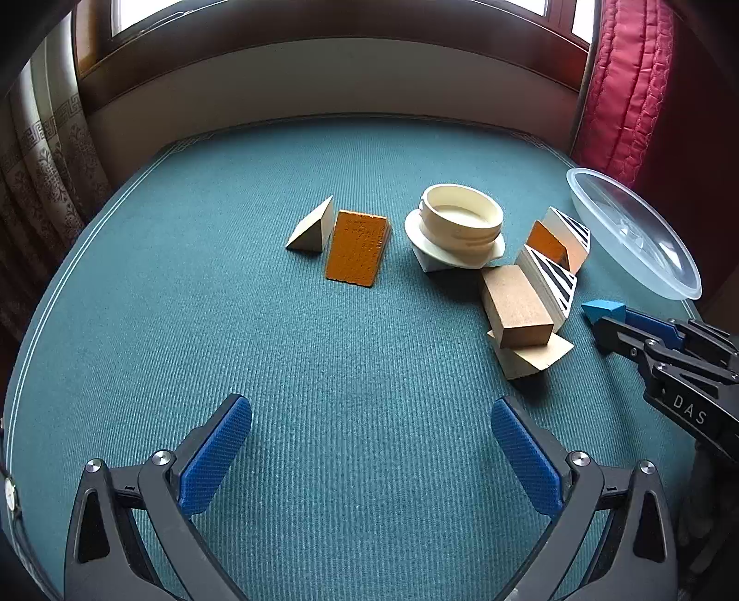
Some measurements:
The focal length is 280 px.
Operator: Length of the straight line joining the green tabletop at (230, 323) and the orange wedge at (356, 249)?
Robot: About 3.4 inches.
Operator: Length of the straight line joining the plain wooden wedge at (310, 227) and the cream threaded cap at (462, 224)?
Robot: About 3.6 inches.
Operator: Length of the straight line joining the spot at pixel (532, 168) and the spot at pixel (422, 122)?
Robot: About 7.9 inches.
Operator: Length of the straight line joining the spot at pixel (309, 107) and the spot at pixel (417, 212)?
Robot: About 16.3 inches.
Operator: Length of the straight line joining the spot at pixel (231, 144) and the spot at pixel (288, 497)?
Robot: About 17.2 inches.
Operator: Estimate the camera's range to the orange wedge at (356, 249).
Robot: About 6.5 inches.
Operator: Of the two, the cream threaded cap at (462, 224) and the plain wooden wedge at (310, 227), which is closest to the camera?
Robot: The cream threaded cap.
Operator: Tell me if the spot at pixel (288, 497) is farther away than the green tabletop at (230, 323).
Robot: No.
